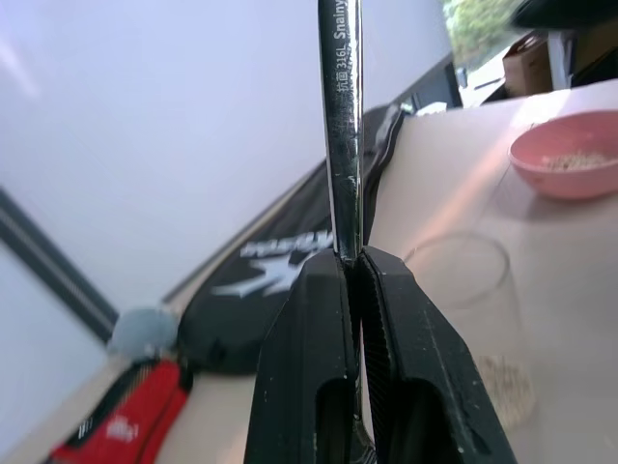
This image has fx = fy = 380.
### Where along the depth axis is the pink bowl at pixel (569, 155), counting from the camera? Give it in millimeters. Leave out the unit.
434

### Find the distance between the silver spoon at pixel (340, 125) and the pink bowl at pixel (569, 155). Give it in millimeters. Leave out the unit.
451

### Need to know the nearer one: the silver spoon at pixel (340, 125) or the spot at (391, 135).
silver spoon at pixel (340, 125)

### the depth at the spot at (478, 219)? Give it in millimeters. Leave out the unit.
442

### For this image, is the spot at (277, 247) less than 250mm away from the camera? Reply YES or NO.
NO

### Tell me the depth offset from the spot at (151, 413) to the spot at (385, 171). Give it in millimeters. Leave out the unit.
269

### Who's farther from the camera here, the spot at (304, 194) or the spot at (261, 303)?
spot at (304, 194)

